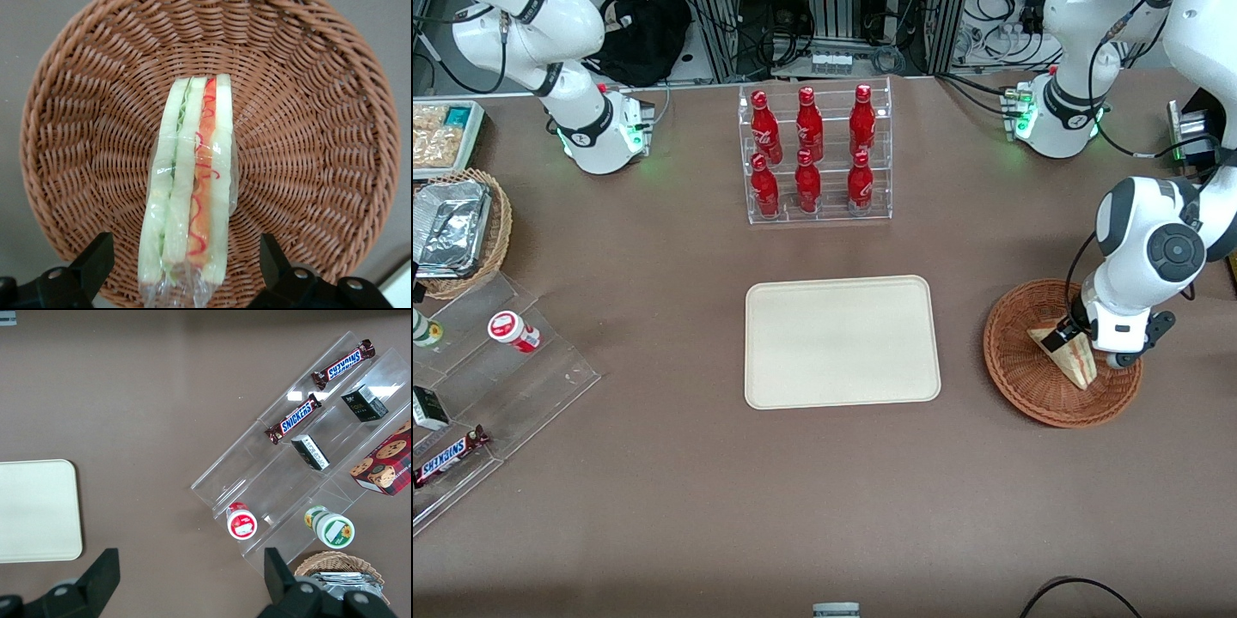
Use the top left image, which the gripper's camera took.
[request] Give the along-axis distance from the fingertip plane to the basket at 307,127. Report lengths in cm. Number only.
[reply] 7.0
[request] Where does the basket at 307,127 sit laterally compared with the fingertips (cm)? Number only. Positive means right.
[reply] 10.2
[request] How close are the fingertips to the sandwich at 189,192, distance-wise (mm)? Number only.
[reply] 36
